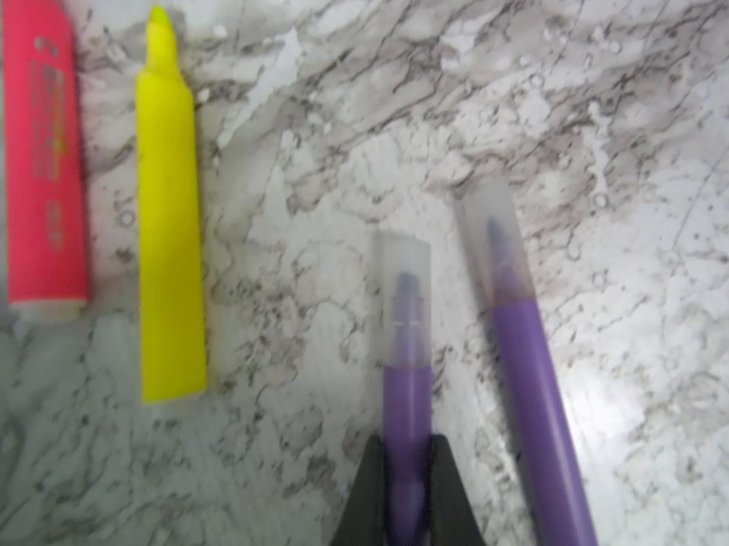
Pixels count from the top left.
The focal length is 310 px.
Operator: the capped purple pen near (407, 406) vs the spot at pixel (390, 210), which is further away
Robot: The spot at pixel (390, 210)
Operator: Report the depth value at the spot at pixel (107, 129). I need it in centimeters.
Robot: 11.9 centimeters
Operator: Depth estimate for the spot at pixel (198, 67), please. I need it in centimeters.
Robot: 11.8 centimeters
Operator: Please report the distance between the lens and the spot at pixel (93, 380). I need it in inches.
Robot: 4.3 inches
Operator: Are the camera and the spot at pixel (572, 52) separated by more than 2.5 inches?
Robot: Yes
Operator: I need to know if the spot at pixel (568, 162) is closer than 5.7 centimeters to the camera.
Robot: No
